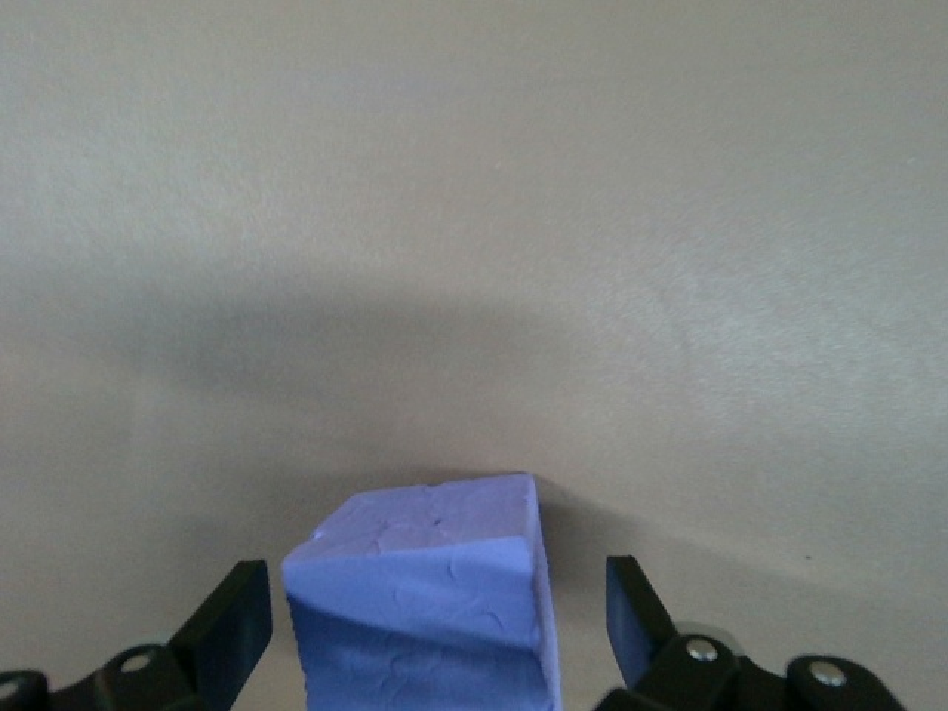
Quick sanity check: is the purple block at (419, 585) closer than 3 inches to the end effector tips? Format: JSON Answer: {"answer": true}
